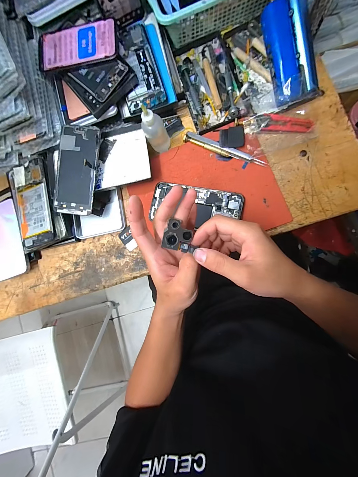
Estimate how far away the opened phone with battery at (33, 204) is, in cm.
38.2
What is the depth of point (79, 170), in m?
0.355
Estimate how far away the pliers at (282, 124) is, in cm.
34.1
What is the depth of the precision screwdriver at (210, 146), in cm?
36.0
